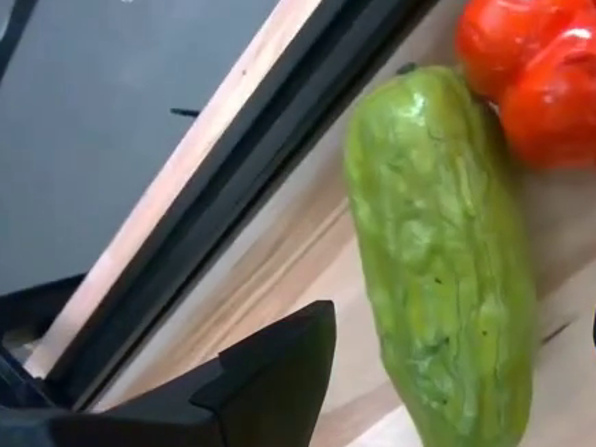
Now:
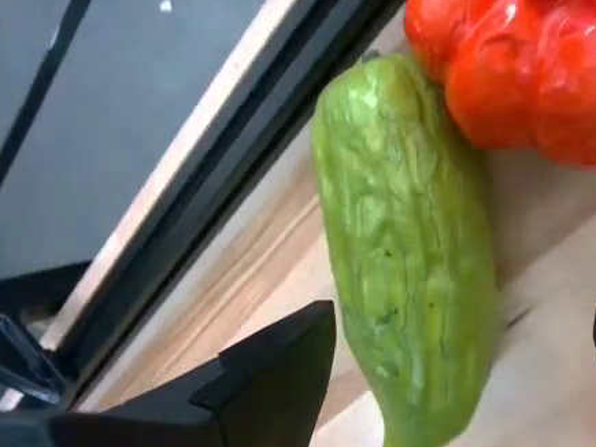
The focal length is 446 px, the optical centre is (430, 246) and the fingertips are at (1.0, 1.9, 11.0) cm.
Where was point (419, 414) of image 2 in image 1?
[469, 443]
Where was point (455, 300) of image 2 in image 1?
[508, 327]
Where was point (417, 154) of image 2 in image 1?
[467, 175]
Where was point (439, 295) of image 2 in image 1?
[492, 323]
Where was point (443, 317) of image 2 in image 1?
[496, 346]
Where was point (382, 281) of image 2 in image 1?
[432, 309]
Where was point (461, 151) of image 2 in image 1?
[506, 171]
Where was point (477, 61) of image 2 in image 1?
[551, 81]
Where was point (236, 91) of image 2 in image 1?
[250, 100]
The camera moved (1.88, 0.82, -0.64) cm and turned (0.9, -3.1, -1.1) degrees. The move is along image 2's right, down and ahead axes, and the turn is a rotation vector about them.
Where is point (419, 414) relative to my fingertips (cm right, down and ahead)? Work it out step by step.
Match in image 1: (469, 443)
Lens distortion: small
Without the rotation = (469, 443) rotated by (-0.9, 3.1, 1.1) degrees = (490, 454)
Shift in x = 490 - 419 = 71 px
Pixels from centre = 490 - 430 = 60 px
Depth = (focal length * move right - pixels from centre * move ahead) / shift = (446 * 1.88 - 60 * (-0.64)) / 71 = (838.48 - (-38.4)) / 71 = 876.88 / 71 = 12.4 cm
Right of the camera = (x - centre x) * depth / focal length = (419 - 430) * 12.4 / 446 = -0.3 cm
Down from the camera = (y - centre y) * depth / focal length = (414 - 246) * 12.4 / 446 = 4.7 cm
Offset = (right, down, depth) - fingertips = (-0.3, 4.7, 12.4) - (1.0, 1.9, 11.0) = (-1.3, 2.8, 1.4) cm
Between the fingers? no
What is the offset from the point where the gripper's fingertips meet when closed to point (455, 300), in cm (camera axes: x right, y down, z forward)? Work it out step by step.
Match in image 1: (508, 327)
Lens distortion: small
Without the rotation = (508, 327) rotated by (-0.9, 3.1, 1.1) degrees = (532, 337)
Shift in x = 532 - 455 = 77 px
Pixels from centre = 532 - 430 = 102 px
Depth = (focal length * move right - pixels from centre * move ahead) / shift = (446 * 1.88 - 102 * (-0.64)) / 77 = (838.48 - (-65.28)) / 77 = 903.76 / 77 = 11.7 cm
Right of the camera = (x - centre x) * depth / focal length = (455 - 430) * 11.7 / 446 = 0.7 cm
Down from the camera = (y - centre y) * depth / focal length = (300 - 246) * 11.7 / 446 = 1.4 cm
Offset = (right, down, depth) - fingertips = (0.7, 1.4, 11.7) - (1.0, 1.9, 11.0) = (-0.3, -0.5, 0.7) cm
Between the fingers? maybe
